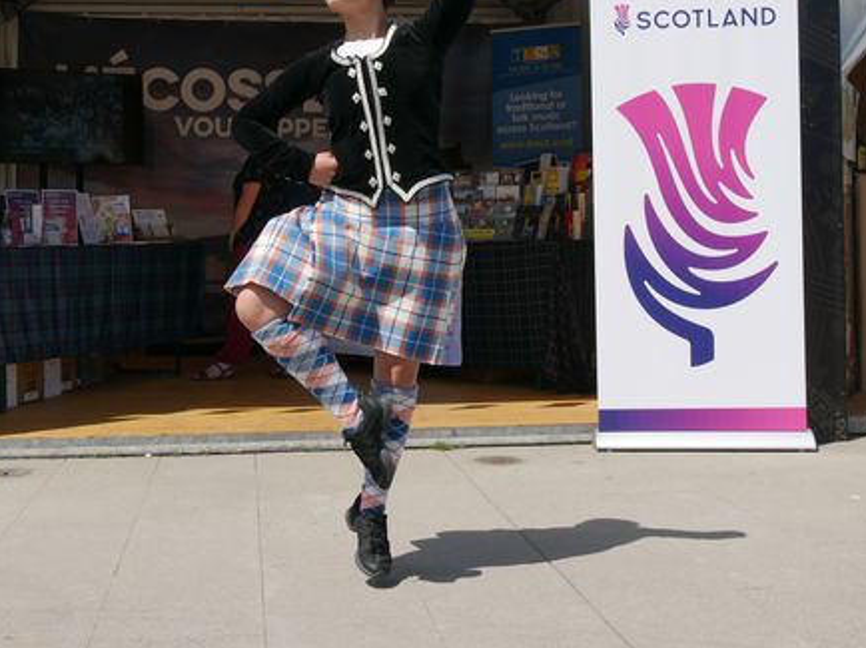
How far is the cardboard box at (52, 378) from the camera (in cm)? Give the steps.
Endpoints: (52, 358), (52, 398)
True span ≈ 25.2 cm
Span in the image = 398 - 358 = 40 px
Focal length ≈ 1240 px
Depth = focal length * true span / span in the image = 1240 * 25.2 / 40 = 781.2 cm
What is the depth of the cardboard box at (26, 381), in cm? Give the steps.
Endpoints: (24, 362), (24, 403)
True span ≈ 25.2 cm
Span in the image = 403 - 362 = 41 px
Depth = focal length * true span / span in the image = 1240 * 25.2 / 41 = 762.1 cm
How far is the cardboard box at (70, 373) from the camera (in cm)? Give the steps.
Endpoints: (70, 357), (70, 391)
True span ≈ 22.6 cm
Span in the image = 391 - 357 = 34 px
Depth = focal length * true span / span in the image = 1240 * 22.6 / 34 = 824.2 cm
